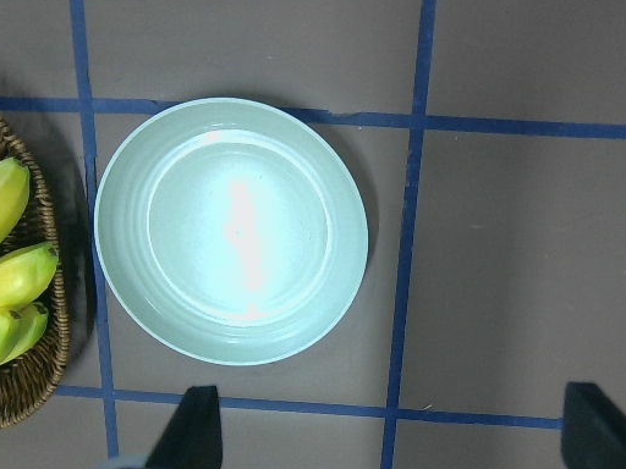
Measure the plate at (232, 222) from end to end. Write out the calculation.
Physical span: about 19.4 cm
Endpoints: (95, 231), (366, 231)
Apparent span = 366 - 95 = 271 px
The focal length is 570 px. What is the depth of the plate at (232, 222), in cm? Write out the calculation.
Distance = focal length * physical span / apparent span = 570 * 19.4 / 271 = 40.8 cm
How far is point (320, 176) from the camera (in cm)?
40.3
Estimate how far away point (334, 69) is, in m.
0.394
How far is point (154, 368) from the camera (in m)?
0.470
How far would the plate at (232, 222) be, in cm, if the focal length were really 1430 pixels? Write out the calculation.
Distance = focal length * physical span / apparent span = 1430 * 19.4 / 271 = 102.4 cm
